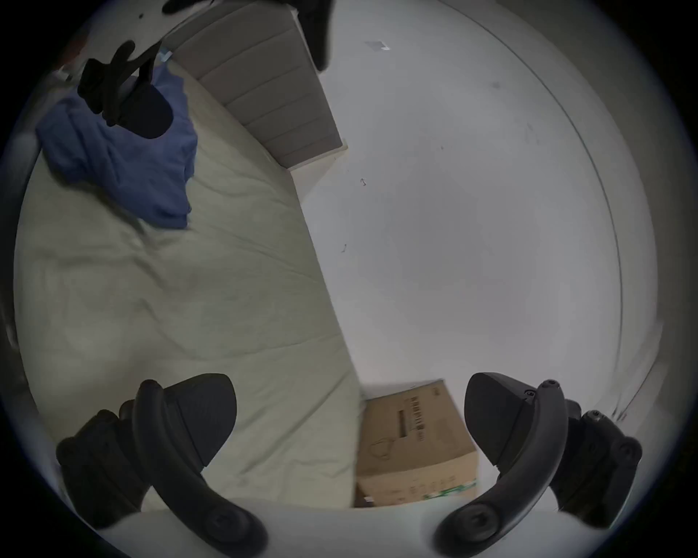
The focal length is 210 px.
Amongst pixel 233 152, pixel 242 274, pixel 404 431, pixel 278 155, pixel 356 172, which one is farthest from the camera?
pixel 356 172

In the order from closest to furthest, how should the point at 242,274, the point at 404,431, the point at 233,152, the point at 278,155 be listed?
the point at 242,274
the point at 233,152
the point at 404,431
the point at 278,155

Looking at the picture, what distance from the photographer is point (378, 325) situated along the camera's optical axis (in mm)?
1118

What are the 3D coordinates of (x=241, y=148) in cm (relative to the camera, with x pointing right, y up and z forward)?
(-38.1, 46.4, 57.0)

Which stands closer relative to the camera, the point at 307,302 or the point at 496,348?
the point at 307,302

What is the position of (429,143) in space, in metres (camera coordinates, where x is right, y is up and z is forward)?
(0.475, 0.804, 0.988)

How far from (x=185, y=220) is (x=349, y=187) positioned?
94.1cm

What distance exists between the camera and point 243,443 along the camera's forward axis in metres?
0.247

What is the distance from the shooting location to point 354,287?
112.6cm

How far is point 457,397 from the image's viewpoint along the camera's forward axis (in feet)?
3.487

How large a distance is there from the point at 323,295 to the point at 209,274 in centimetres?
67.2

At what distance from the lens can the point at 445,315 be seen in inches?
41.36

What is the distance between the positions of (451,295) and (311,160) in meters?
1.127

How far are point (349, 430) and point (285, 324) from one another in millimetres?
485

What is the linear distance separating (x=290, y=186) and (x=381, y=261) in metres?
0.655

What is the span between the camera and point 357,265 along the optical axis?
1116mm

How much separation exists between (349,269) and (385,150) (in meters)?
0.733

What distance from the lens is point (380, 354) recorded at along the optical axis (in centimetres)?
112.7

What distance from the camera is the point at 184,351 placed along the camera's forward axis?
0.235 meters

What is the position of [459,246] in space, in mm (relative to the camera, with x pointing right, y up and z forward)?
(599, 181, 1011)

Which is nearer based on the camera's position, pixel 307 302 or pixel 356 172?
pixel 307 302

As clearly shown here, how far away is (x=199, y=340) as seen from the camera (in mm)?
273

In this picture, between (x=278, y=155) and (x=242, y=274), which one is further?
(x=278, y=155)
